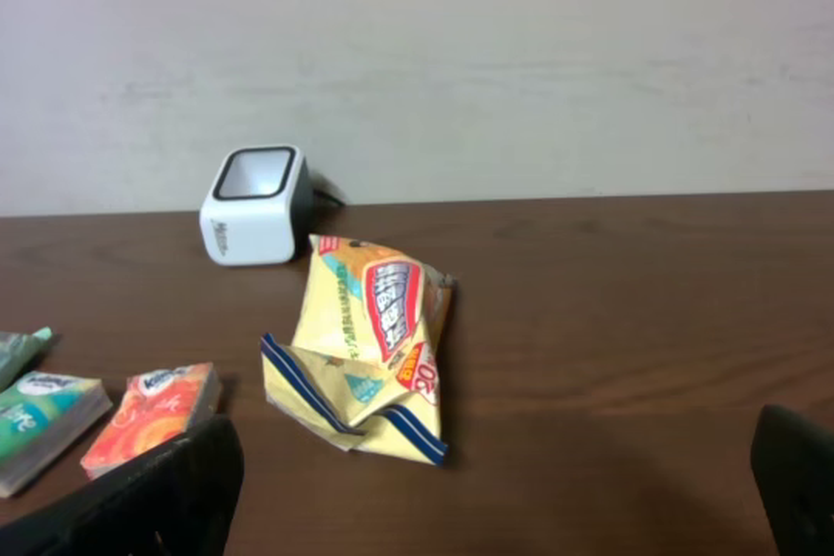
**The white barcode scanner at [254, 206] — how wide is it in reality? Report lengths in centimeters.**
10.9 centimeters.

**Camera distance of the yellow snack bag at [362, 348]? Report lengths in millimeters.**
329 millimeters.

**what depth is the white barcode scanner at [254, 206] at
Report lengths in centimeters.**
47.3 centimeters.

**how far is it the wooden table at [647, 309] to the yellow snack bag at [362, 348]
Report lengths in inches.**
9.0 inches.

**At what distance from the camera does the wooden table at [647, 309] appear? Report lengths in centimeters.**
40.8 centimeters.

